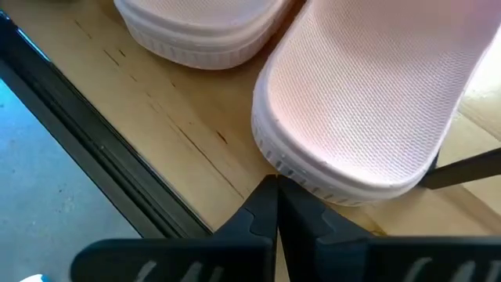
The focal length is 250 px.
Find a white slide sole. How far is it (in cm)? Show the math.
Pixel: (364, 77)
Endpoints: (283, 37), (451, 119)
Span in the image = sqrt((451 - 283)^2 + (119 - 37)^2) = 187 px
True span: about 7.3 cm
Depth = focal length * true span / span in the image = 250 * 7.3 / 187 = 9.8 cm
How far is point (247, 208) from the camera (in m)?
0.07
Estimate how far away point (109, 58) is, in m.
0.14
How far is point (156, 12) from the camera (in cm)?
10.8
